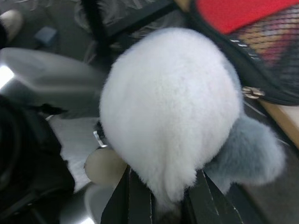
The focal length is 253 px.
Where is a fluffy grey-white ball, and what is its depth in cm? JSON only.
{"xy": [168, 105], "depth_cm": 6.5}
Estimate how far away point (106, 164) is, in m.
0.090
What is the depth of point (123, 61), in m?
0.077
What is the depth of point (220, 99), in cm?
7.2
